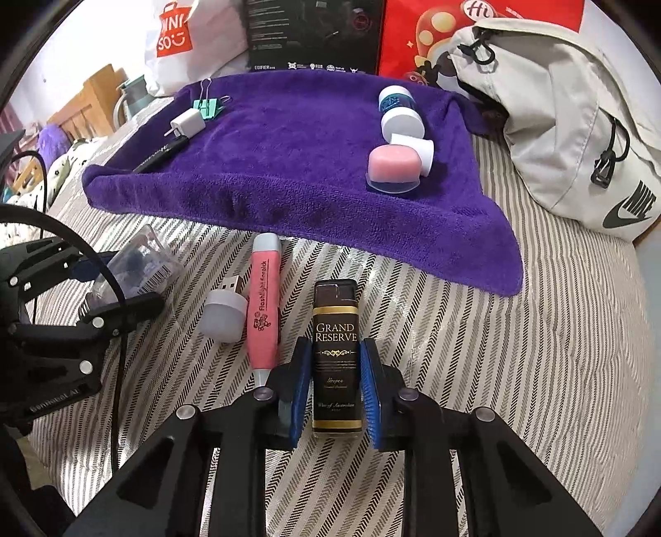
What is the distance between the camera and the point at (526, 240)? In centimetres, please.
Depth: 16.1 centimetres.

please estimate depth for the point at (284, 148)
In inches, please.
Close to 7.6 inches.

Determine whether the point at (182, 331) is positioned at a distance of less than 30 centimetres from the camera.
Yes

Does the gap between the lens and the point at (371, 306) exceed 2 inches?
Yes

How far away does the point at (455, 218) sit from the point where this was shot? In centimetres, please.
Around 11.6 centimetres.

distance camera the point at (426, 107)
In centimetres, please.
The depth is 21.0 centimetres.

